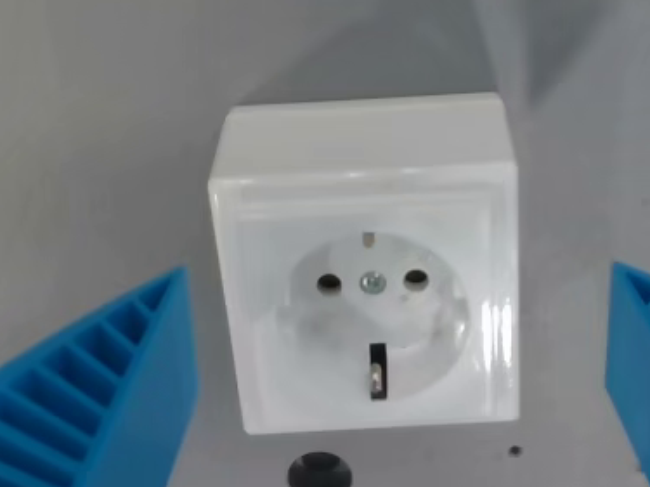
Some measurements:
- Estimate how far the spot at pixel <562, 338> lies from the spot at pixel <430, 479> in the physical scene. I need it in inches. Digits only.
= 2.2
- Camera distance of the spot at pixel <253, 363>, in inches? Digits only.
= 8.8
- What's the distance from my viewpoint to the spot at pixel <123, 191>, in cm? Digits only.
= 25.8
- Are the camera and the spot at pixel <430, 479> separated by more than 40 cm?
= No
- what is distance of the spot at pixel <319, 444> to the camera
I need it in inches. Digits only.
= 11.4
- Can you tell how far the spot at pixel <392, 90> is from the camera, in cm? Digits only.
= 24.4
